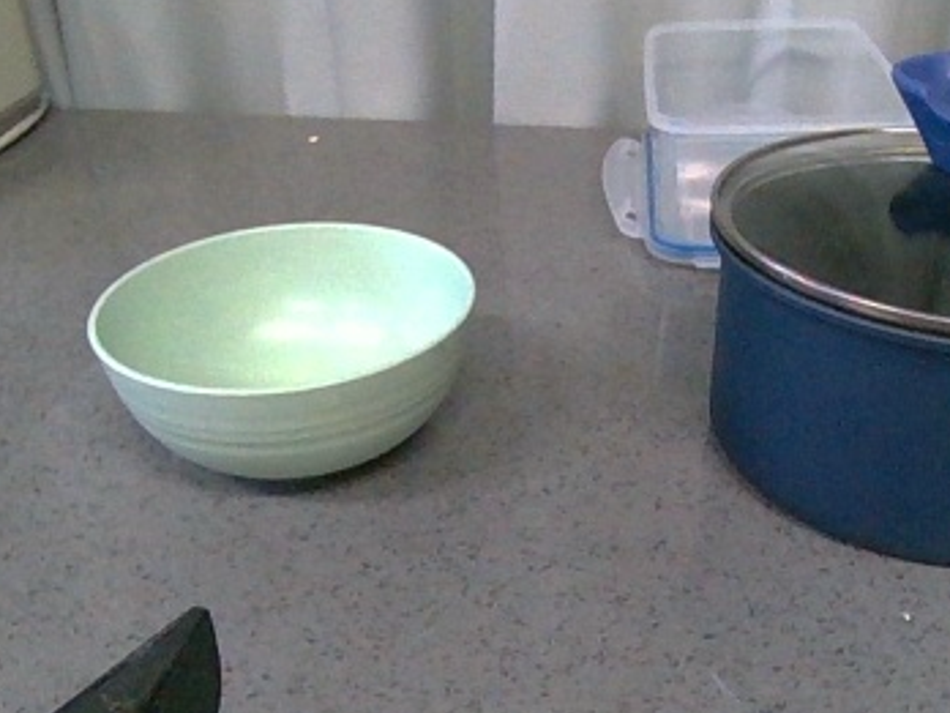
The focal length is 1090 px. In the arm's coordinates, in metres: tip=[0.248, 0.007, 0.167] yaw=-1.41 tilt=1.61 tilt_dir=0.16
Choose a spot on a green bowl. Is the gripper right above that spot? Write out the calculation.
Green bowl: pixel (285, 342)
Where the gripper would land: below the picture
Gap right in the picture: about -0.122 m
Gap up in the picture: about 0.323 m
Picture right, in the arm's axes = (cos(yaw), sin(yaw)) = (cos(-1.41), sin(-1.41)) = (0.160, -0.987)
Picture up, in the arm's axes = (-sin(yaw), cos(yaw)) = (0.987, 0.160)
Move = gap right * picture right + gap up * picture up = -0.122 * (0.160, -0.987) + 0.323 * (0.987, 0.160) = (0.299, 0.172) m
Target = tip + move = (0.248, 0.007) + (0.299, 0.172) = (0.547, 0.179) m
Length of the move = sqrt(0.299^2 + 0.172^2) = 0.345 m
Lined up (within 0.02 m)? 0.345 >= 0.02, so no
